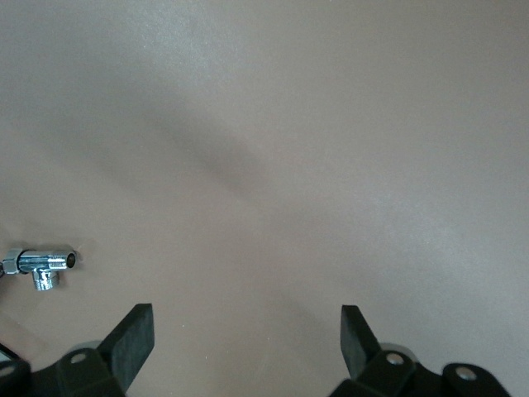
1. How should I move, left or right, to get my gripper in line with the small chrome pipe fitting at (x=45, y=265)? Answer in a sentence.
In the photo, the small chrome pipe fitting at (x=45, y=265) is found to the left of the gripper.
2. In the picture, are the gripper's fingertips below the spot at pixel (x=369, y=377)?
No.
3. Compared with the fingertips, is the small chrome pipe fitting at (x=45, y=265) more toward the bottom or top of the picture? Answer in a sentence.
The small chrome pipe fitting at (x=45, y=265) is nearer the top of the picture than the fingertips.
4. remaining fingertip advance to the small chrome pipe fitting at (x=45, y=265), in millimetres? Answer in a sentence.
Only counting the approach direction, the small chrome pipe fitting at (x=45, y=265) is forward of the fingertip plane by 133 millimetres.
